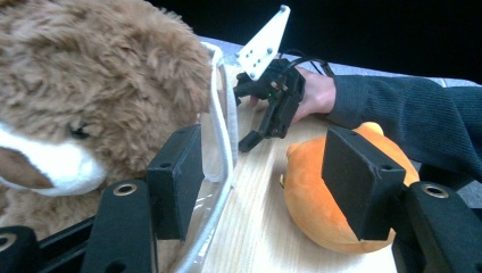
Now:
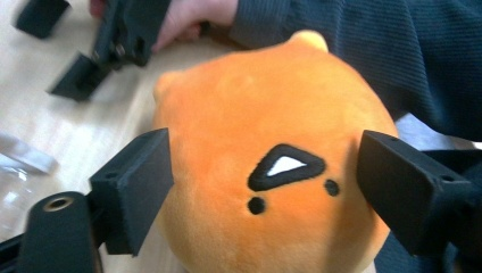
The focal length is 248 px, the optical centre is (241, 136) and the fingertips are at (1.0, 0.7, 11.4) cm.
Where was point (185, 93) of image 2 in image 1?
[306, 153]
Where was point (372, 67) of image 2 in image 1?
[429, 140]
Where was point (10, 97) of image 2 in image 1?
[214, 146]
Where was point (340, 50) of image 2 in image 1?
[404, 128]
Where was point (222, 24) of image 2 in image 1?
[324, 113]
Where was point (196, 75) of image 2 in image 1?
[310, 144]
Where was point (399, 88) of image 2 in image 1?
[452, 156]
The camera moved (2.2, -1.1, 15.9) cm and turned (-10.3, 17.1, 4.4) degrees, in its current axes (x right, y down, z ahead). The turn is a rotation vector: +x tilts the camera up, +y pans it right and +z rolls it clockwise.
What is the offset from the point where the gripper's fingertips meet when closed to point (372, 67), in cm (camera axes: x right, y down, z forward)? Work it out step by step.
In image 1: (429, 140)
Lens distortion: small
With the camera's turn undone = (429, 140) rotated by (10.3, -17.1, -4.4) degrees = (332, 88)
Shift in x = 332 − 372 = -40 px
Pixels from centre = 332 − 241 = 91 px
Depth = (focal length × move right − pixels from centre × move ahead) / shift = (248 × 2.2 − 91 × 15.9) / (-40) = (545.6 − 1446.9) / (-40) = -901.3 / (-40) = 22.5 cm
Right of the camera ≈ 12.0 cm
Down from the camera ≈ -6.4 cm
From the fingertips = (right, down, depth) − fingertips = (12.0, -6.4, 22.5) − (1.0, 0.7, 11.4) = (11.0, -7.1, 11.1) cm
Between the fingers? no
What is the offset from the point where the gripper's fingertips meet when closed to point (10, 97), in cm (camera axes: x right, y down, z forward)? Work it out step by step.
In image 1: (214, 146)
Lens distortion: small
With the camera's turn undone = (214, 146) rotated by (10.3, -17.1, -4.4) degrees = (133, 105)
Shift in x = 133 − 10 = 123 px
Pixels from centre = 133 − 241 = -108 px
Depth = (focal length × move right − pixels from centre × move ahead) / shift = (248 × 2.2 − (-108) × 15.9) / 123 = (545.6 − (-1717.2)) / 123 = 2262.8 / 123 = 18.4 cm
Right of the camera ≈ -17.3 cm
Down from the camera ≈ -3.0 cm
From the fingertips = (right, down, depth) − fingertips = (-17.3, -3.0, 18.4) − (1.0, 0.7, 11.4) = (-18.3, -3.7, 7.0) cm
Between the fingers? no
